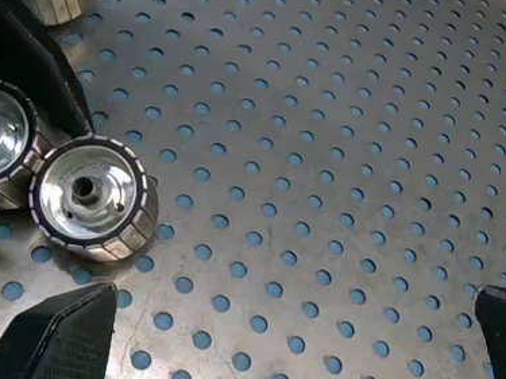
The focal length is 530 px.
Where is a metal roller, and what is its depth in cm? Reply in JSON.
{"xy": [95, 202], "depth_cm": 17.6}
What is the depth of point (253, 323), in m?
0.20
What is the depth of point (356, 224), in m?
0.23
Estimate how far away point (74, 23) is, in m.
0.23
